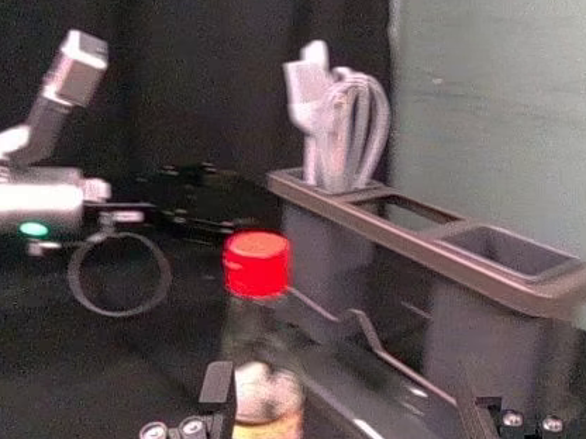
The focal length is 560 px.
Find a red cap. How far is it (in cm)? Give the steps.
Location: (255, 256)
Endpoints: (224, 264), (288, 264)
Apparent span = 288 - 224 = 64 px
Physical span ≈ 3.0 cm
Depth = focal length * physical span / apparent span = 560 * 3.0 / 64 = 26.2 cm
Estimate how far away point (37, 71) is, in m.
0.807
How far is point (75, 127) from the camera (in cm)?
85.6
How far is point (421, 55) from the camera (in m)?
0.994
